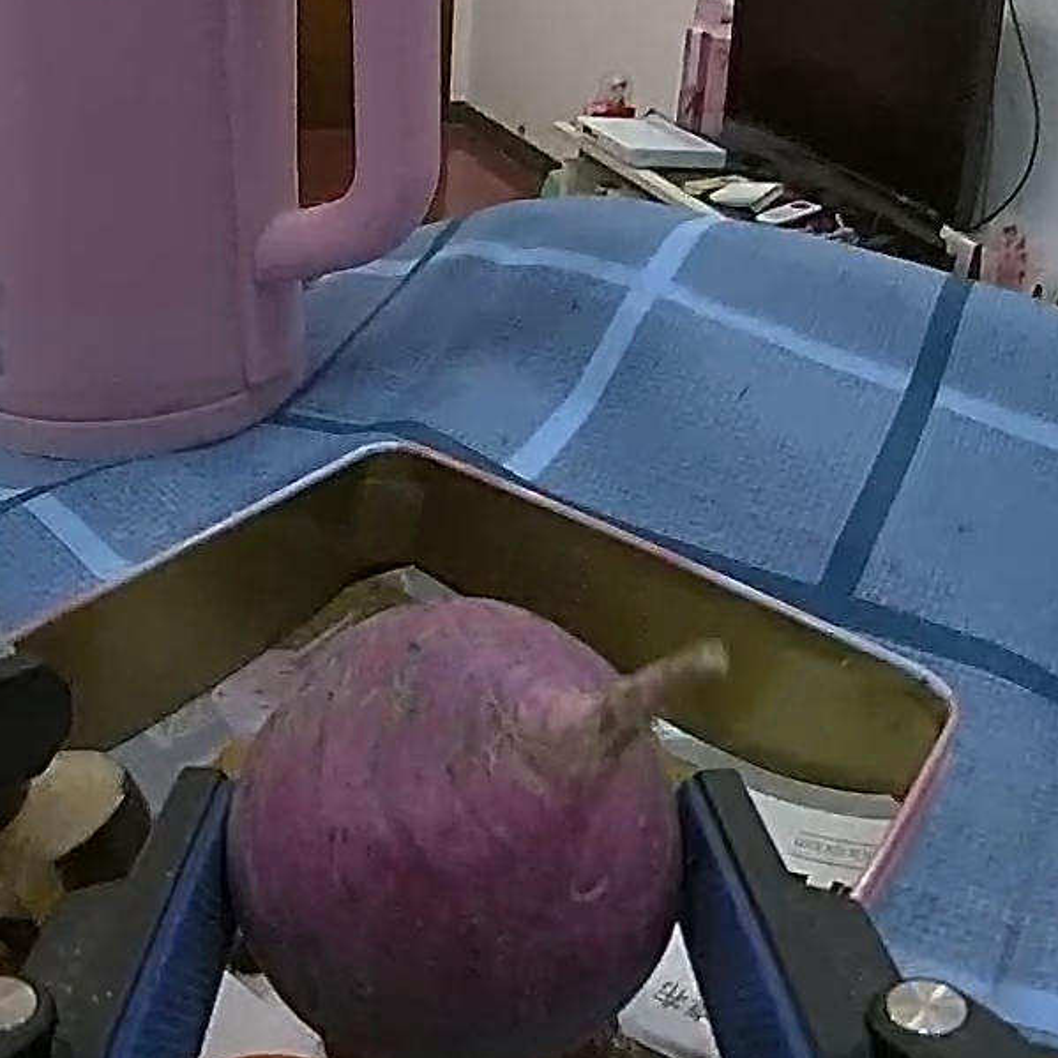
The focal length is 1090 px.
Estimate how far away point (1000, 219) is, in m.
1.610
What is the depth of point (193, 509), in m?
0.315
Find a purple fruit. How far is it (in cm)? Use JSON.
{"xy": [453, 825], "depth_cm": 9.1}
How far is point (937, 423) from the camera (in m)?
0.327
